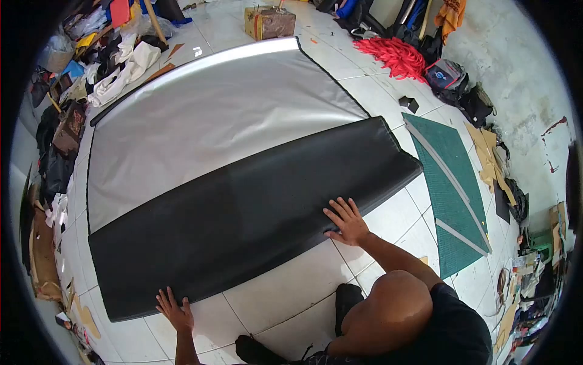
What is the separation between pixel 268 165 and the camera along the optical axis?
2.030 feet

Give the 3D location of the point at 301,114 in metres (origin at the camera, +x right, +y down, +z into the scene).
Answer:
(0.024, -0.310, 0.756)

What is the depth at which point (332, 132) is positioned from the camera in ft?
2.356

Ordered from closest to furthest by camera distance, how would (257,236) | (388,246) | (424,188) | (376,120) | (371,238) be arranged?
1. (388,246)
2. (371,238)
3. (257,236)
4. (424,188)
5. (376,120)

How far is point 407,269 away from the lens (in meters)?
0.346

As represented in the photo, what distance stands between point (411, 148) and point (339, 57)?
77.2 centimetres

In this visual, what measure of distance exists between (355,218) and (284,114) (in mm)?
502

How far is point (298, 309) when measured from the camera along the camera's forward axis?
50.3cm

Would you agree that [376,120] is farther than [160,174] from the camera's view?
Yes

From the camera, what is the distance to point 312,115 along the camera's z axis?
765 mm

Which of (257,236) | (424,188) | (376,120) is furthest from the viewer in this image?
(376,120)

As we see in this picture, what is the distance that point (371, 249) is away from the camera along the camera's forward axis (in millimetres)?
481

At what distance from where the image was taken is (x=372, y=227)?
63.2 centimetres

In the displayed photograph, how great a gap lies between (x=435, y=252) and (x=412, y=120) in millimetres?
723

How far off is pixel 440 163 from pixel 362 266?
733 millimetres

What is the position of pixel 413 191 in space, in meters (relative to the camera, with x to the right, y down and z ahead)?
(0.514, 0.018, 0.701)

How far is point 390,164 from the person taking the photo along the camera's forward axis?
66.7 cm

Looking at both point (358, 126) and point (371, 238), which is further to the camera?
point (358, 126)

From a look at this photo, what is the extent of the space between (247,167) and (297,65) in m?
0.676

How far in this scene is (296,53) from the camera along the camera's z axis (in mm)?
947

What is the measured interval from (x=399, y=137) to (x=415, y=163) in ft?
0.570

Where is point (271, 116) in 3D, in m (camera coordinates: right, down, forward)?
(-0.102, -0.290, 0.730)
